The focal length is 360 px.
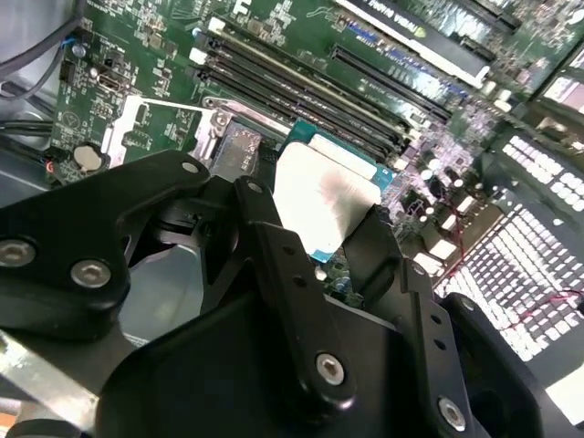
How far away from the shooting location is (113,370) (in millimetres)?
59

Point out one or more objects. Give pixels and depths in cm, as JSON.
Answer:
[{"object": "cpu", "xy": [321, 194], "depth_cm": 14.4}]

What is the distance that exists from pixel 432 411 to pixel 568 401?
15.1 centimetres

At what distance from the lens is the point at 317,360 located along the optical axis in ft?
0.20

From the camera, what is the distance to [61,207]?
72mm

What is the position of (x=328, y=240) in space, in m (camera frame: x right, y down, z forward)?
(0.017, 0.010, 0.156)

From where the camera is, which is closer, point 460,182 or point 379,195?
point 379,195

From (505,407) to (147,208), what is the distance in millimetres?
97

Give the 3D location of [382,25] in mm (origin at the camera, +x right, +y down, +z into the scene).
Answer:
(41, -84, 158)

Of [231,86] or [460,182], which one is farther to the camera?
[460,182]

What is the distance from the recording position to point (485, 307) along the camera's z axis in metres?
0.23

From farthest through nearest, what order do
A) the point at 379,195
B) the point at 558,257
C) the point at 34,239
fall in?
the point at 558,257 > the point at 379,195 > the point at 34,239

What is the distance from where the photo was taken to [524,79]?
0.23 metres

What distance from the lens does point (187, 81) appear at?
241 millimetres

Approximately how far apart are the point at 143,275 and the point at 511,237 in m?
0.25

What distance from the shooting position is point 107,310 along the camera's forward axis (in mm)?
60

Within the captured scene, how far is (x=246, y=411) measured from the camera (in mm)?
56
